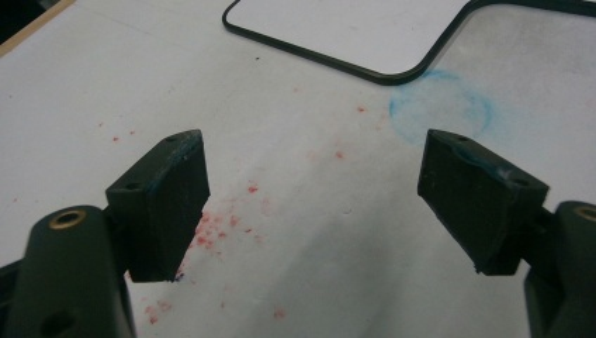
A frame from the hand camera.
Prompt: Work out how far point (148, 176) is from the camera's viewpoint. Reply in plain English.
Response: 78 mm, roughly.

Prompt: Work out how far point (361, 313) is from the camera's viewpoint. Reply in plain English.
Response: 112 mm, roughly.

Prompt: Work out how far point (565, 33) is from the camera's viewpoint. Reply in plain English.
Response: 149 mm, roughly.

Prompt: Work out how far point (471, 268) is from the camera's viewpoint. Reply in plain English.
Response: 110 mm, roughly.

